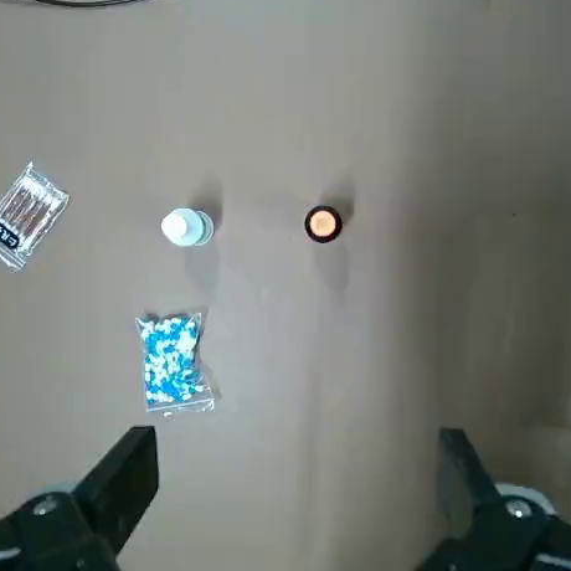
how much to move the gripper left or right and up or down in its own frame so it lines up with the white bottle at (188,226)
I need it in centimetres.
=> left by 15.8 centimetres, then up by 6.1 centimetres
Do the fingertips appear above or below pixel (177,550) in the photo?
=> above
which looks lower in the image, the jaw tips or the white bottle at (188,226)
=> the jaw tips
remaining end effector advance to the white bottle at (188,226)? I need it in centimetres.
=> 40.9 centimetres
